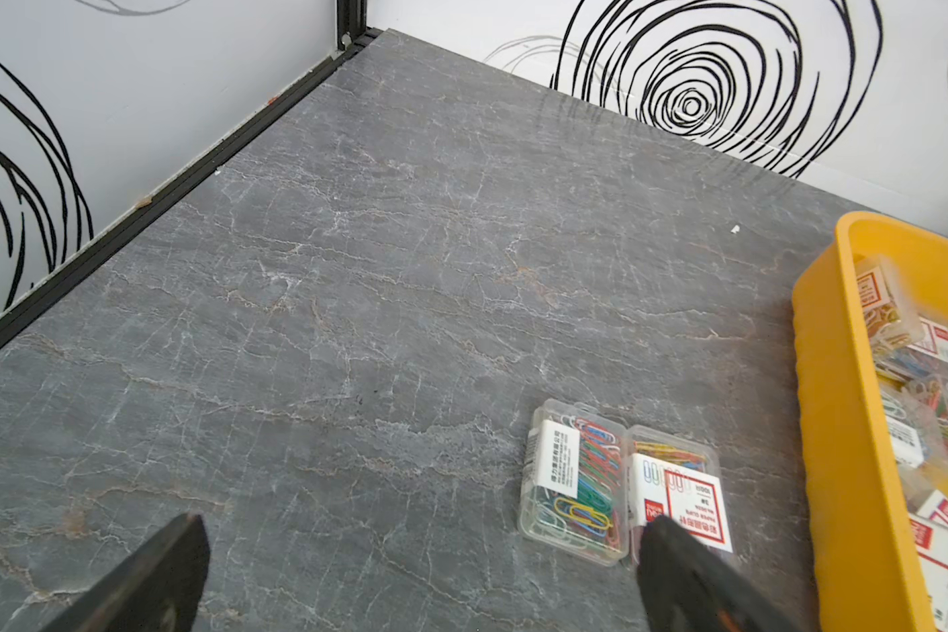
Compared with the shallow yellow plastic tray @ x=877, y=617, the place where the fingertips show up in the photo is higher.
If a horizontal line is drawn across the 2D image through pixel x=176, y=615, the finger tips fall above it.
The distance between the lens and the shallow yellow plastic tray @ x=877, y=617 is 0.19m.
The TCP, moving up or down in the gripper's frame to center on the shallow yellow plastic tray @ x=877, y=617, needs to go 0.12m down.
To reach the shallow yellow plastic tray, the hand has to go right.
